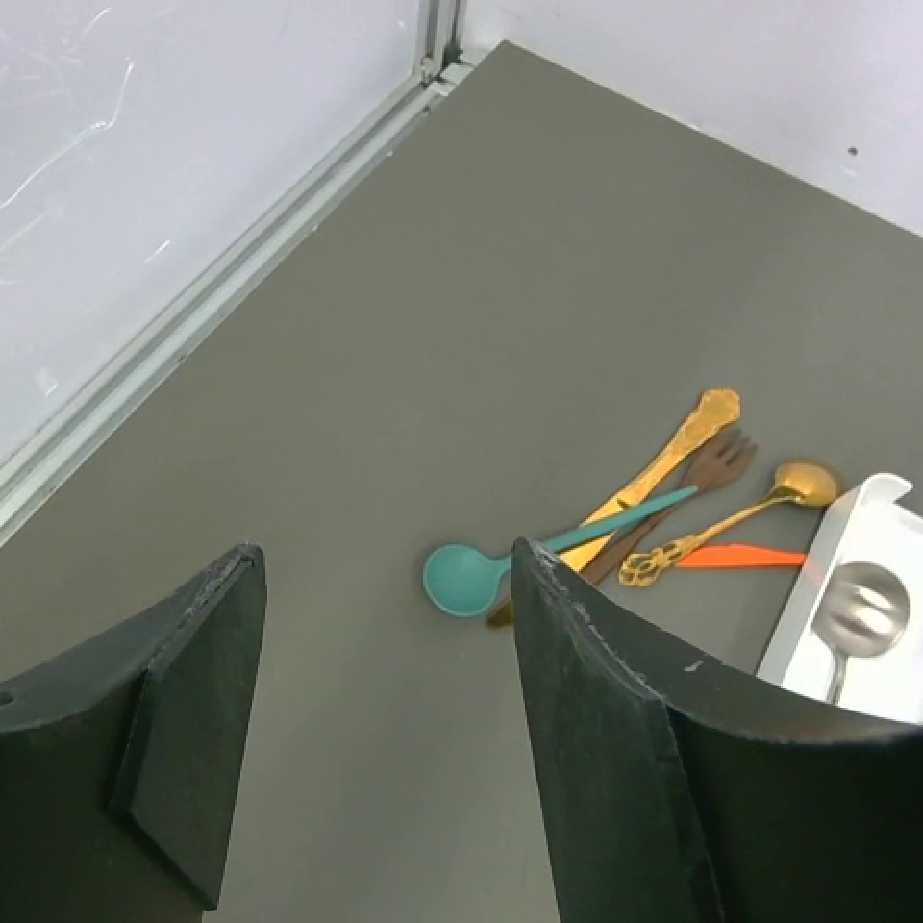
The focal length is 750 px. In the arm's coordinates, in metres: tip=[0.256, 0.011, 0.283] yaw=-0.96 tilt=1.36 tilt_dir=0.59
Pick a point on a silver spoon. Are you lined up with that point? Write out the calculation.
Silver spoon: pixel (860, 620)
Going straight down, the gripper lands at: (350, 742)
Offset right in the image ≈ 0.268 m
Offset up in the image ≈ 0.059 m
Image right, in the arm's axes = (cos(yaw), sin(yaw)) = (cos(-0.96), sin(-0.96)) = (0.574, -0.819)
Image up, in the arm's axes = (-sin(yaw), cos(yaw)) = (0.819, 0.574)
Move = offset right * image right + offset up * image up = 0.268 * (0.574, -0.819) + 0.059 * (0.819, 0.574) = (0.202, -0.186) m
New position = tip + move = (0.256, 0.011) + (0.202, -0.186) = (0.458, -0.175) m
Length of the move = sqrt(0.202^2 + (-0.186)^2) = 0.275 m
Lined up (within 0.02 m)? 0.275 >= 0.02, so no
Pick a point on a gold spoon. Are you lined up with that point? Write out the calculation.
Gold spoon: pixel (800, 481)
Going straight down, the gripper lands at: (350, 742)
Offset right in the image ≈ 0.269 m
Offset up in the image ≈ 0.149 m
Image right, in the arm's axes = (cos(yaw), sin(yaw)) = (cos(-0.96), sin(-0.96)) = (0.574, -0.819)
Image up, in the arm's axes = (-sin(yaw), cos(yaw)) = (0.819, 0.574)
Move = offset right * image right + offset up * image up = 0.269 * (0.574, -0.819) + 0.149 * (0.819, 0.574) = (0.276, -0.135) m
New position = tip + move = (0.256, 0.011) + (0.276, -0.135) = (0.532, -0.124) m
Length of the move = sqrt(0.276^2 + (-0.135)^2) = 0.307 m
Lined up (within 0.02 m)? 0.307 >= 0.02, so no
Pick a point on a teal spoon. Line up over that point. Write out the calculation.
Teal spoon: pixel (462, 577)
Going straight down, the gripper lands at: (350, 742)
Offset right in the image ≈ 0.060 m
Offset up in the image ≈ 0.086 m
Image right, in the arm's axes = (cos(yaw), sin(yaw)) = (cos(-0.96), sin(-0.96)) = (0.574, -0.819)
Image up, in the arm's axes = (-sin(yaw), cos(yaw)) = (0.819, 0.574)
Move = offset right * image right + offset up * image up = 0.060 * (0.574, -0.819) + 0.086 * (0.819, 0.574) = (0.105, 0.000) m
New position = tip + move = (0.256, 0.011) + (0.105, 0.000) = (0.361, 0.011) m
Length of the move = sqrt(0.105^2 + 0.000^2) = 0.105 m
Already lined up (within 0.02 m)? 0.105 >= 0.02, so no
